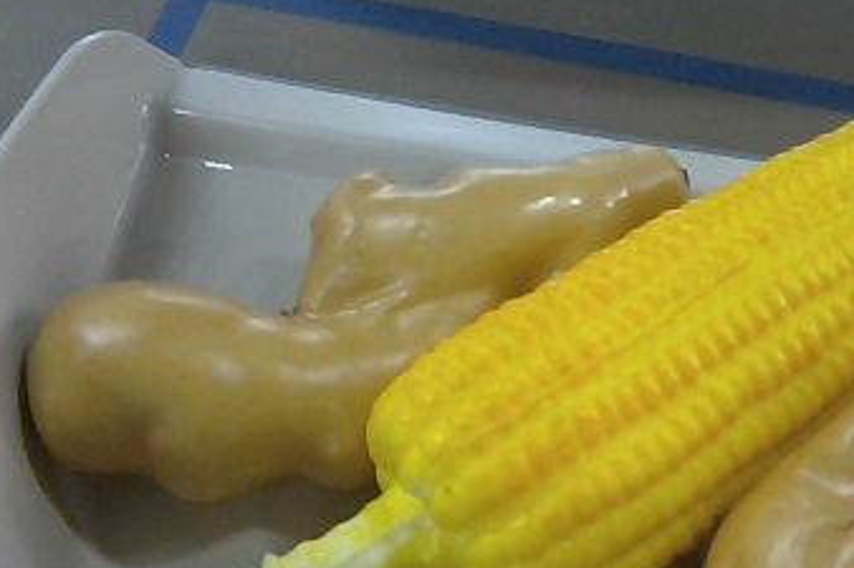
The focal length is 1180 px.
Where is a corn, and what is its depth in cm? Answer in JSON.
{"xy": [749, 357], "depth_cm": 18.5}
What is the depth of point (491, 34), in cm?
29.4
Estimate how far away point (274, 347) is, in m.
0.20
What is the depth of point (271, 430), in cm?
19.9
